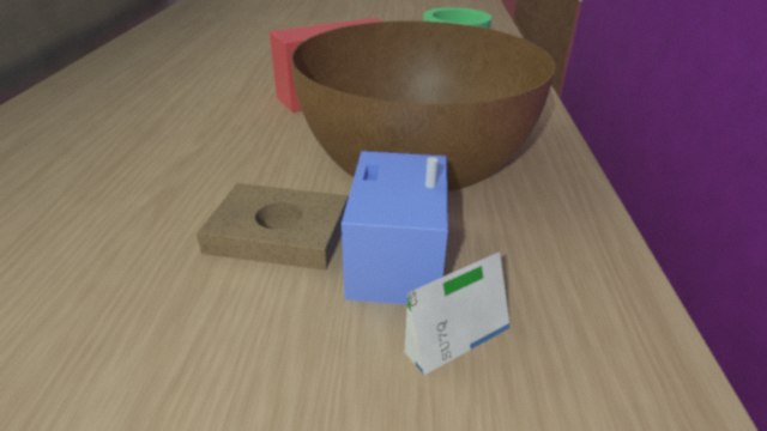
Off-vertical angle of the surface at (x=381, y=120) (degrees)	4
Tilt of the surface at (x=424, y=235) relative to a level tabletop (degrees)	89
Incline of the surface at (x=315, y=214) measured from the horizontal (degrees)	0
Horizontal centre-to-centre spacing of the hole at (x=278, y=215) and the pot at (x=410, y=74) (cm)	18.7
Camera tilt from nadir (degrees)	55
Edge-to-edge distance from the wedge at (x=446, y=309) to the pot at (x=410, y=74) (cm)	11.5
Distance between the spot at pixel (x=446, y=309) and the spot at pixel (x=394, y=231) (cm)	5.4
